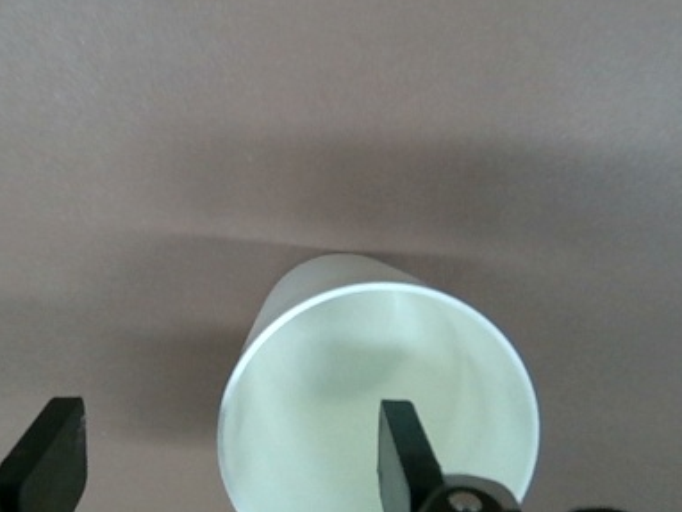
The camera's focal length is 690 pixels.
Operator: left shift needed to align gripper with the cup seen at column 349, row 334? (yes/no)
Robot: No.
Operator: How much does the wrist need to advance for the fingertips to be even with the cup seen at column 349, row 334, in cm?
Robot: 8 centimeters.
